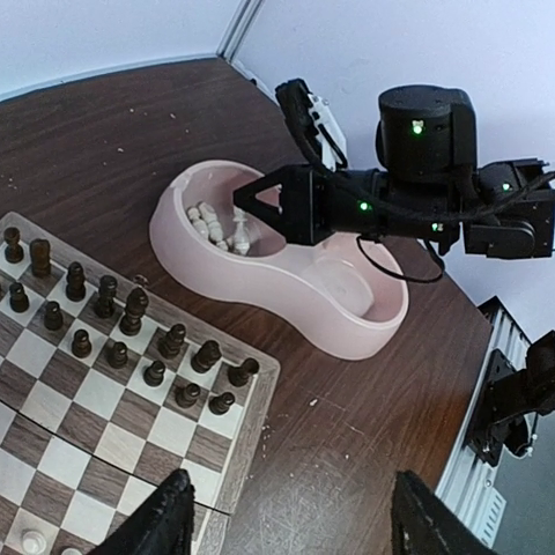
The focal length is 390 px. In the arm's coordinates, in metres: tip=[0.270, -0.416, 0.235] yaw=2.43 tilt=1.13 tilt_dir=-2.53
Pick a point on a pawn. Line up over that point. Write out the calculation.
Pawn: at (19, 300)
Going straight down, the gripper lands at: (159, 514)
Gap right in the picture ≈ -0.139 m
Gap up in the picture ≈ 0.123 m
Picture right, in the arm's axes = (cos(yaw), sin(yaw)) = (cos(2.43), sin(2.43)) = (-0.757, 0.653)
Picture up, in the arm's axes = (-sin(yaw), cos(yaw)) = (-0.653, -0.757)
Move = gap right * picture right + gap up * picture up = -0.139 * (-0.757, 0.653) + 0.123 * (-0.653, -0.757) = (0.025, -0.184) m
New position = tip + move = (0.270, -0.416) + (0.025, -0.184) = (0.295, -0.600) m
Length of the move = sqrt(0.025^2 + (-0.184)^2) = 0.186 m
Lined up already (within 0.02 m)? 0.186 >= 0.02, so no
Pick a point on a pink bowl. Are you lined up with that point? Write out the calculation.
Pink bowl: at (332, 318)
Going straight down, the gripper lands at: (159, 514)
Gap right in the picture ≈ 0.135 m
Gap up in the picture ≈ 0.194 m
Picture right, in the arm's axes = (cos(yaw), sin(yaw)) = (cos(2.43), sin(2.43)) = (-0.757, 0.653)
Picture up, in the arm's axes = (-sin(yaw), cos(yaw)) = (-0.653, -0.757)
Move = gap right * picture right + gap up * picture up = 0.135 * (-0.757, 0.653) + 0.194 * (-0.653, -0.757) = (-0.229, -0.059) m
New position = tip + move = (0.270, -0.416) + (-0.229, -0.059) = (0.041, -0.475) m
Length of the move = sqrt((-0.229)^2 + (-0.059)^2) = 0.236 m
Lined up (within 0.02 m)? 0.236 >= 0.02, so no
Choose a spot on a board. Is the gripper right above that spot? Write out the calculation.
Board: at (98, 407)
Going straight down, the gripper lands at: (159, 514)
Gap right in the picture ≈ -0.059 m
Gap up in the picture ≈ 0.067 m
Picture right, in the arm's axes = (cos(yaw), sin(yaw)) = (cos(2.43), sin(2.43)) = (-0.757, 0.653)
Picture up, in the arm's axes = (-sin(yaw), cos(yaw)) = (-0.653, -0.757)
Move = gap right * picture right + gap up * picture up = -0.059 * (-0.757, 0.653) + 0.067 * (-0.653, -0.757) = (0.001, -0.089) m
New position = tip + move = (0.270, -0.416) + (0.001, -0.089) = (0.271, -0.505) m
Length of the move = sqrt(0.001^2 + (-0.089)^2) = 0.089 m
Lined up (within 0.02 m)? 0.089 >= 0.02, so no
